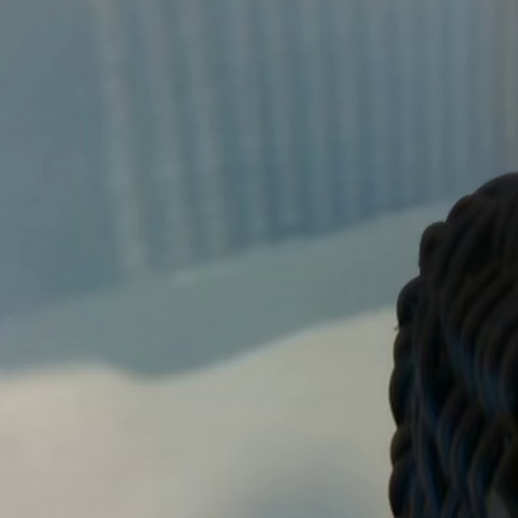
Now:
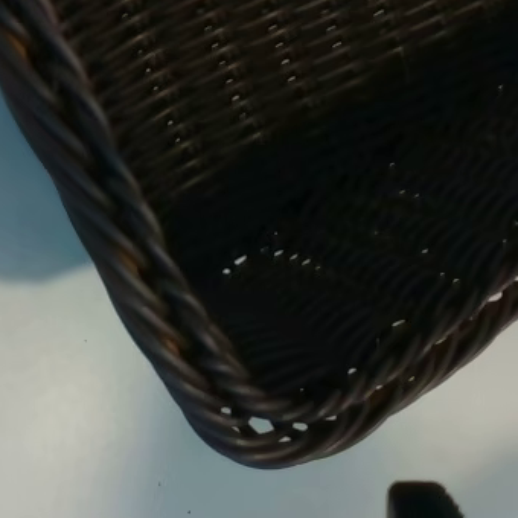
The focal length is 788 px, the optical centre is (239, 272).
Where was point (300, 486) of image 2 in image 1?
out of view
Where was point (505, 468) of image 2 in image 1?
out of view
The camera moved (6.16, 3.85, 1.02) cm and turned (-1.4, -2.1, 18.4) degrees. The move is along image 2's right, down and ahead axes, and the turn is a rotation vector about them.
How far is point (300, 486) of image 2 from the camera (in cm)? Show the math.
In image 1: out of view, so can't triangulate
Estimated depth ≈ 22.7 cm
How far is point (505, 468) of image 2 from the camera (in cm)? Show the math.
In image 1: out of view, so can't triangulate
Estimated depth ≈ 27.7 cm
